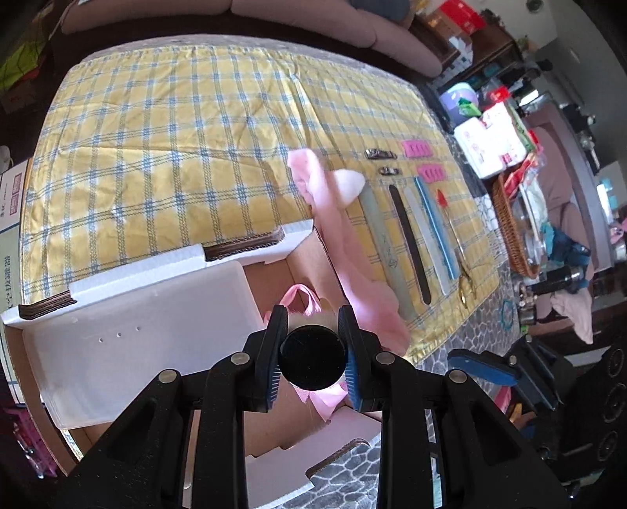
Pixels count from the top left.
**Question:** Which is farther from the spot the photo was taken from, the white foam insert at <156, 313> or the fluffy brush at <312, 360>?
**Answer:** The white foam insert

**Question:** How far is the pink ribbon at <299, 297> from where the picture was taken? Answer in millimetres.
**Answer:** 216 millimetres

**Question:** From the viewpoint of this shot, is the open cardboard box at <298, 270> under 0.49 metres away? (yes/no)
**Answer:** Yes

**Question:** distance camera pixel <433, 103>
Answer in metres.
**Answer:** 0.541 metres

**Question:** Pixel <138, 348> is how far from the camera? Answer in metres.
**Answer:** 0.113 metres

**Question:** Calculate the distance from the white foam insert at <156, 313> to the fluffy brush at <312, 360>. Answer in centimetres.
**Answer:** 10.3 centimetres

